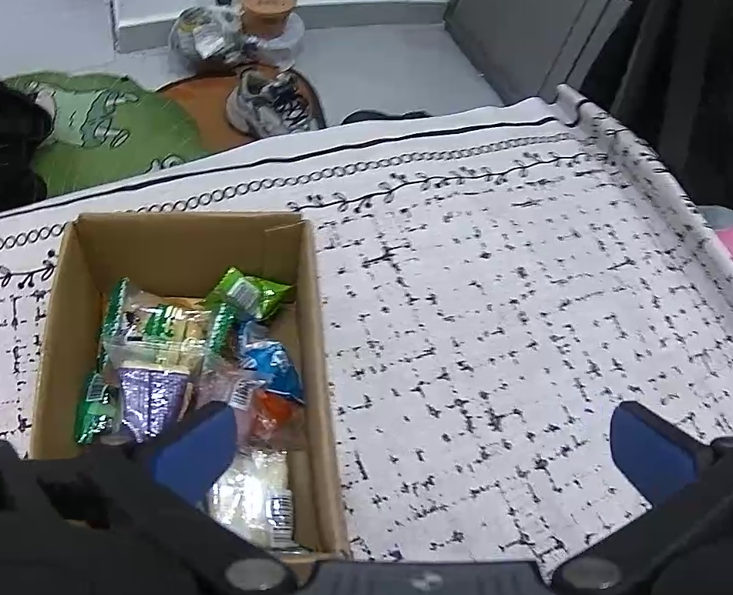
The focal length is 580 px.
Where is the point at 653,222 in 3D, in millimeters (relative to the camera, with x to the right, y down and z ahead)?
(288, -75, 525)

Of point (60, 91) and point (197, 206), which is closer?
point (197, 206)

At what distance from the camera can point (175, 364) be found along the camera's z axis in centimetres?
32.4

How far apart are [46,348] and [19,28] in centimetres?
141.8

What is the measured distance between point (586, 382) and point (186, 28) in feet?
3.604

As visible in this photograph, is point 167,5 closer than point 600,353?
No

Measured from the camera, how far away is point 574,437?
39.8 cm

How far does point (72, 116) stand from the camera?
1074mm

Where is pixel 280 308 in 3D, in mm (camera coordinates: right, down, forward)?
(-62, 8, 406)

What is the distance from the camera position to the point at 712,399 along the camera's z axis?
420 millimetres

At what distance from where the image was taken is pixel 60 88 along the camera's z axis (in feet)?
3.659

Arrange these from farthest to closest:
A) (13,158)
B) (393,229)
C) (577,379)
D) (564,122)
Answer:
(13,158) > (564,122) > (393,229) > (577,379)

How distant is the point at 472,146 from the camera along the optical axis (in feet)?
1.752

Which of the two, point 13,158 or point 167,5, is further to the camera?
point 167,5

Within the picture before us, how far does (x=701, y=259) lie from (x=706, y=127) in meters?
0.130

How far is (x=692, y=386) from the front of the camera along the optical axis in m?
0.427

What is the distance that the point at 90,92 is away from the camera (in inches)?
44.15

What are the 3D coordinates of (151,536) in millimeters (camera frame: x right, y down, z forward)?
(-30, 32, 69)

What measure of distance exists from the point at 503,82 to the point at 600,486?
1.236 m

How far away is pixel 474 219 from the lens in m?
0.480

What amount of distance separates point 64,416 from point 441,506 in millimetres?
240

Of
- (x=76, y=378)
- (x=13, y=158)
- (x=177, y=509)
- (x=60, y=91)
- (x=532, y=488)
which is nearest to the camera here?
(x=177, y=509)

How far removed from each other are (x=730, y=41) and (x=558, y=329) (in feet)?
1.143
